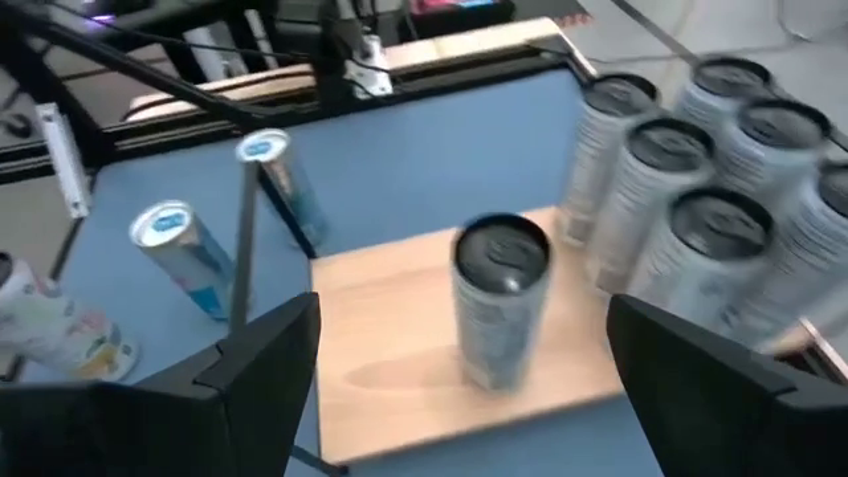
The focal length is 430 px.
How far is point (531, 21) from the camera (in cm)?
76.1
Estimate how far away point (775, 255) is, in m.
0.27
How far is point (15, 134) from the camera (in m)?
2.16
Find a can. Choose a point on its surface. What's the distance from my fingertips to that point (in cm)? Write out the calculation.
Where the fingertips would meet: pixel (468, 314), depth ≈ 10.9 cm
Can: pixel (501, 298), depth ≈ 22.0 cm
Ahead = object depth - fingertip depth = 22.0 - 10.9 = 11.1 cm
Right of the fingertips ≈ 2.7 cm
Down from the fingertips ≈ 1.1 cm
Straight-line distance = √(ahead² + right² + down²) = √(11.1² + 2.7² + 1.1²) = 11.5 cm
